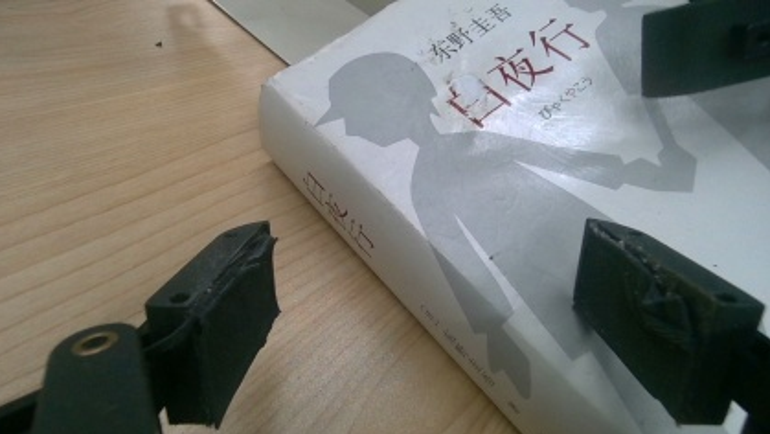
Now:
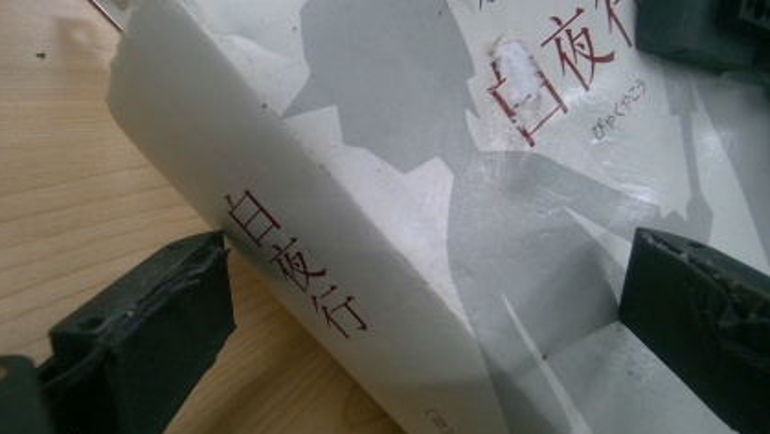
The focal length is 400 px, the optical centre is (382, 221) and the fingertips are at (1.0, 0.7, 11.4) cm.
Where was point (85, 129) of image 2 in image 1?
[200, 104]
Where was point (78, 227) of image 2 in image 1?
[205, 190]
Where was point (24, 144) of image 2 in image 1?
[158, 125]
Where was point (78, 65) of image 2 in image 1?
[187, 47]
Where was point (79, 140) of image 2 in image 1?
[197, 115]
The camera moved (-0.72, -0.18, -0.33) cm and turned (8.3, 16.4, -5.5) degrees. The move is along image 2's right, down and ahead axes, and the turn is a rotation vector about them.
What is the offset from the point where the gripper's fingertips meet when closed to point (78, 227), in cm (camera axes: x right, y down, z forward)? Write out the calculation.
In image 1: (205, 190)
Lens distortion: small, but the parallax is too slight for a reliable depth
Depth by eye: about 13.6 cm
Right of the camera: about -10.5 cm
Down from the camera: about 0.2 cm
From the fingertips = (right, down, depth) - fingertips = (-10.5, 0.2, 13.6) - (1.0, 0.7, 11.4) = (-11.5, -0.5, 2.2) cm
Is that point where the fingertips would close? no
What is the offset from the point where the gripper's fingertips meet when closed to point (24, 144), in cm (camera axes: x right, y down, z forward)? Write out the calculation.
In image 1: (158, 125)
Lens distortion: small
Without the rotation = (158, 125) rotated by (-8.3, -16.4, 5.5) degrees = (-4, 138)
Disparity in x = -4 - 24 = -28 px
Pixels from centre = -4 - 382 = -386 px
Depth = (focal length * move right - pixels from centre * move ahead) / disparity = (400 * (-0.72) - (-386) * (-0.33)) / (-28) = (-288 - 127.38) / (-28) = -415.38 / (-28) = 14.8 cm
Right of the camera: about -13.4 cm
Down from the camera: about -2.9 cm
From the fingertips = (right, down, depth) - fingertips = (-13.4, -2.9, 14.8) - (1.0, 0.7, 11.4) = (-14.4, -3.6, 3.4) cm
Is that point where the fingertips would close? no
